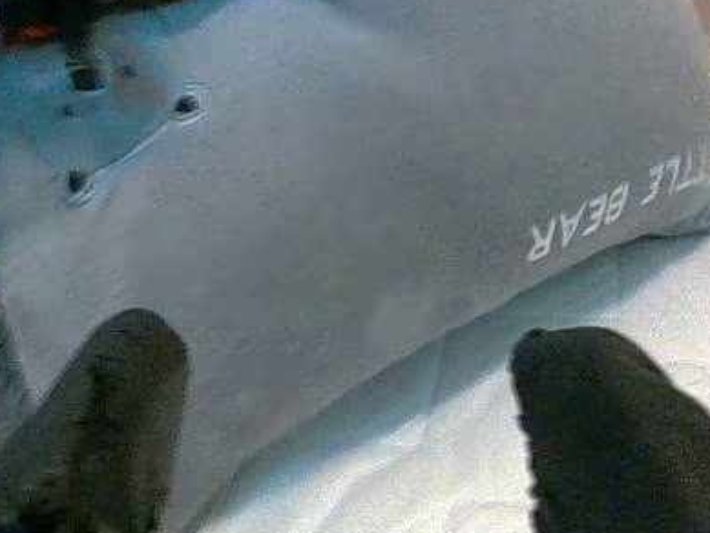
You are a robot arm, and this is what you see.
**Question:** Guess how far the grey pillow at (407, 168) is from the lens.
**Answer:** 32.9 centimeters

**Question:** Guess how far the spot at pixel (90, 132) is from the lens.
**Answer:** 29.3 centimeters

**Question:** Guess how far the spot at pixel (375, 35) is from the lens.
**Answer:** 32.6 centimeters

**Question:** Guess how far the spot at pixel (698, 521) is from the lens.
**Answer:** 6.5 centimeters

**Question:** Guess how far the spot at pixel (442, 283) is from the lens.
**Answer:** 34.6 centimeters

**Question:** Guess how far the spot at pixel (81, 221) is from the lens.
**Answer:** 29.3 centimeters

